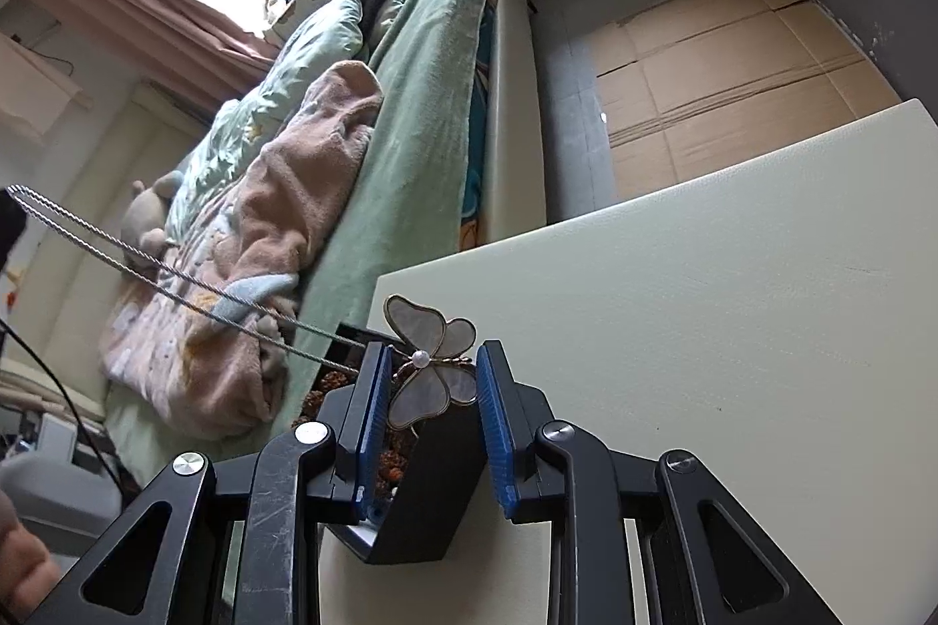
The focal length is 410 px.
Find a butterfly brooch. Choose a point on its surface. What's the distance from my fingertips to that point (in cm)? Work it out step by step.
Where the fingertips would meet: pixel (434, 364), depth ≈ 12.9 cm
Butterfly brooch: pixel (441, 380), depth ≈ 12.2 cm
Ahead = object depth − fingertip depth = 12.2 − 12.9 = -0.7 cm
Right of the fingertips ≈ 0.2 cm
Down from the fingertips ≈ 0.3 cm
Straight-line distance = √(ahead² + right² + down²) = √((-0.7)² + 0.2² + 0.3²) = 0.8 cm
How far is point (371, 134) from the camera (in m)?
0.531
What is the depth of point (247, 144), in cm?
88.8
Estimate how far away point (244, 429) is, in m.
0.387
